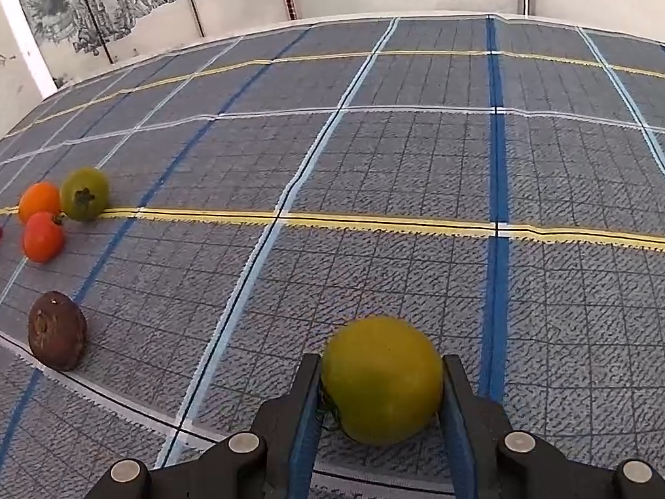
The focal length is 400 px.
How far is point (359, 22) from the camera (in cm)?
41.5
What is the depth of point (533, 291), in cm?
15.1
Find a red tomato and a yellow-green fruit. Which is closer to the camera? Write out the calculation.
Red tomato: pixel (43, 237), depth ~ 19.4 cm
Yellow-green fruit: pixel (381, 377), depth ~ 10.1 cm
Comparison: 10.1 < 19.4
Answer: yellow-green fruit
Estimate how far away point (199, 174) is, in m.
0.237
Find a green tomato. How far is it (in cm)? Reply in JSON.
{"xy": [84, 192], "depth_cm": 20.9}
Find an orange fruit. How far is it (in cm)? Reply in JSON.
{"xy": [39, 202], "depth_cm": 22.0}
